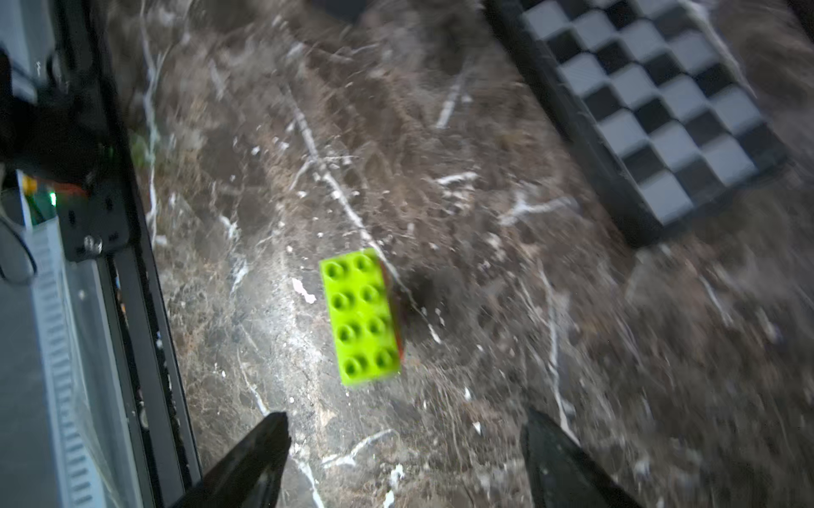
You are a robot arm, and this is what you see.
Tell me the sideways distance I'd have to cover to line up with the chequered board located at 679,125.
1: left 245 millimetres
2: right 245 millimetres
2: right 245 millimetres
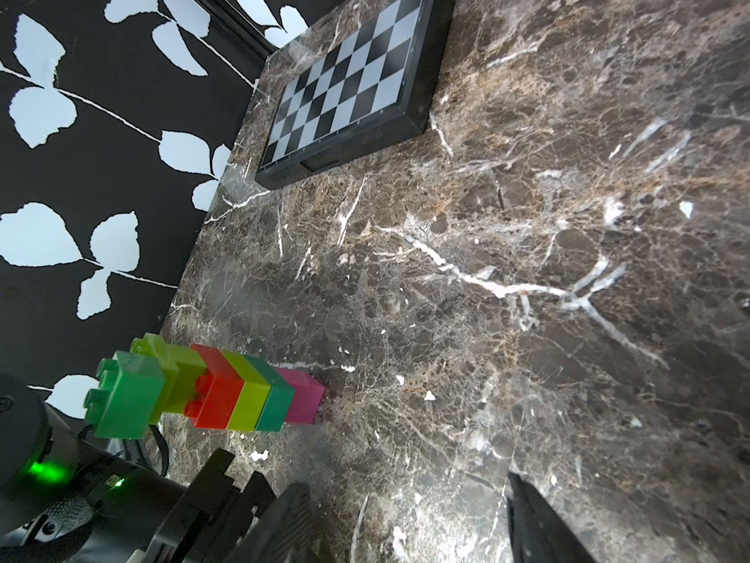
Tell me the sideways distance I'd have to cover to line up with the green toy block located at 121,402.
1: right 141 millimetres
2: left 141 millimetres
2: left 141 millimetres
